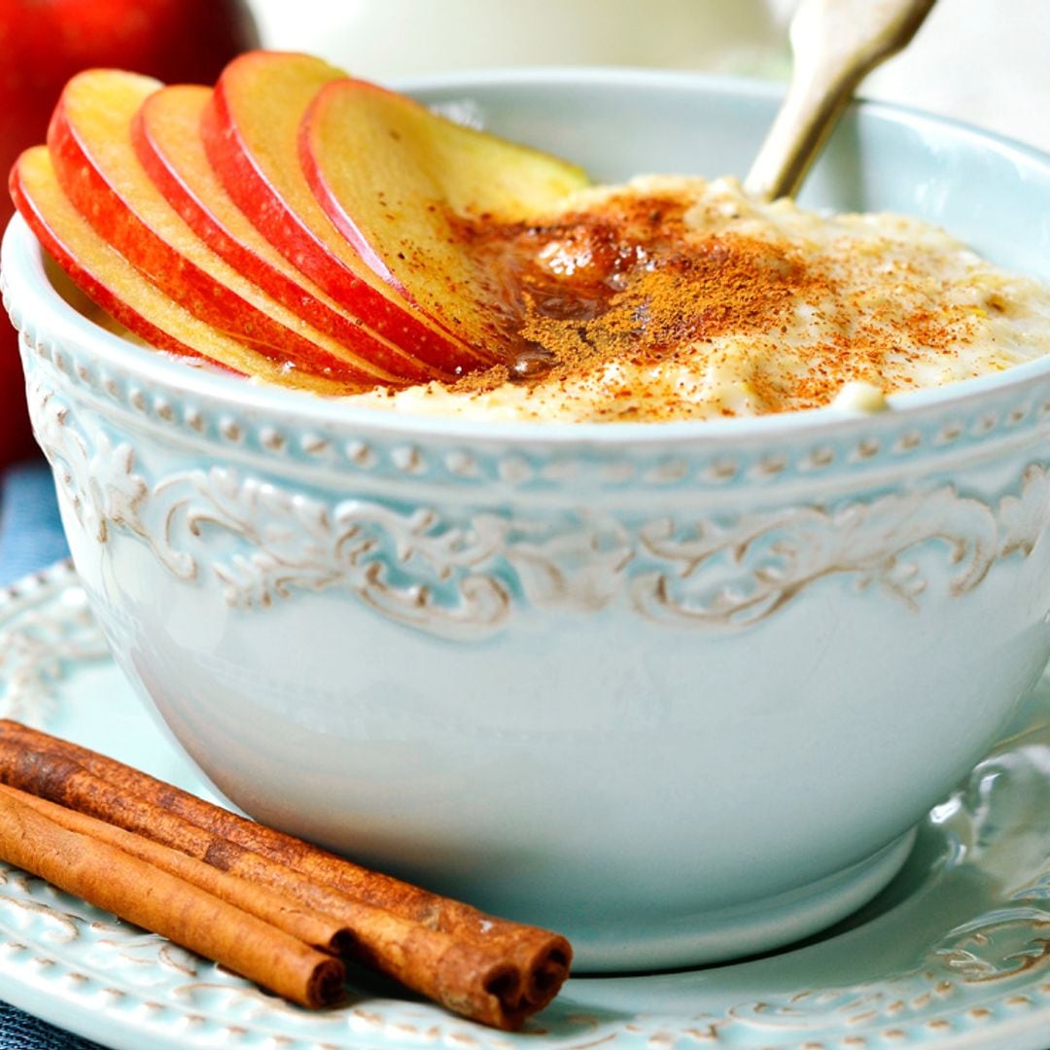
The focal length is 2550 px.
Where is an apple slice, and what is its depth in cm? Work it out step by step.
Pixel: (167, 236)
Endpoints: (56, 107), (350, 388)
Apparent size = sqrt((350 - 56)**2 + (388 - 107)**2) = 407 px
True size ~ 5.8 cm
Depth = focal length * true size / apparent size = 2550 * 5.8 / 407 = 36.3 cm
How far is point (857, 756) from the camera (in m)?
0.32
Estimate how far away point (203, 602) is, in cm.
32.3
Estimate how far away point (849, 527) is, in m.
0.30
